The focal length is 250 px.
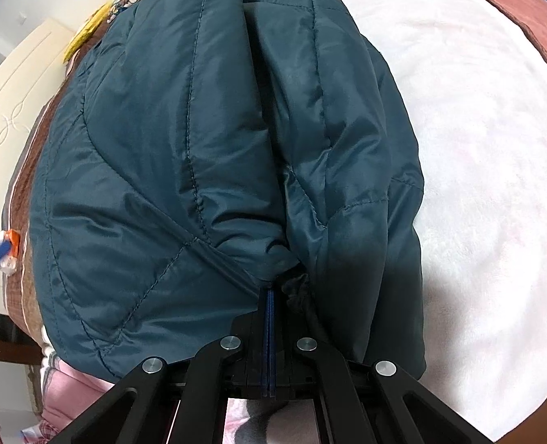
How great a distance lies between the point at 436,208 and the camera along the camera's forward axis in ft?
0.376

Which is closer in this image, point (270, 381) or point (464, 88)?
point (270, 381)

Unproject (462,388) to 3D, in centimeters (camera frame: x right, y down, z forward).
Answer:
(9.7, 8.3, 7.7)

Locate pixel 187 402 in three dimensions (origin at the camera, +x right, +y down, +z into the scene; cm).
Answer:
(-2.2, 4.6, 4.8)

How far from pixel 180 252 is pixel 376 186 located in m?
0.101

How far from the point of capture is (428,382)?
8.9cm

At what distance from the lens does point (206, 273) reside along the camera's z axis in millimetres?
126

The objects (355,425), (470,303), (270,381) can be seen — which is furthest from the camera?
(470,303)

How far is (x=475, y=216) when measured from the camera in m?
0.103

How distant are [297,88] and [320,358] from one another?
10.5cm

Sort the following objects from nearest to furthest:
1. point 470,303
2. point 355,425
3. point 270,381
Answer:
point 355,425 < point 270,381 < point 470,303

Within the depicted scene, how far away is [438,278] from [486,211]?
1.90 inches

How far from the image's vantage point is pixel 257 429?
11.4 cm

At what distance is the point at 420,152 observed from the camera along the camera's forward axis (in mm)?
125

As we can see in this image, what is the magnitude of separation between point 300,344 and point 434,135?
139 millimetres

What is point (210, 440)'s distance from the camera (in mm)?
37

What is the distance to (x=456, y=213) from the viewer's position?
0.109 metres

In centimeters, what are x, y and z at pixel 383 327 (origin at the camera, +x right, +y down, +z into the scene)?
(4.8, 4.5, 9.3)

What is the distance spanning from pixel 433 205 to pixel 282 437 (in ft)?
0.523

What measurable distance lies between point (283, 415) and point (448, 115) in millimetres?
211

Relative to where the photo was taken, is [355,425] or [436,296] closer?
[355,425]

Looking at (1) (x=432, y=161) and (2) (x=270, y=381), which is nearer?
(2) (x=270, y=381)

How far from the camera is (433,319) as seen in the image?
10.0 cm
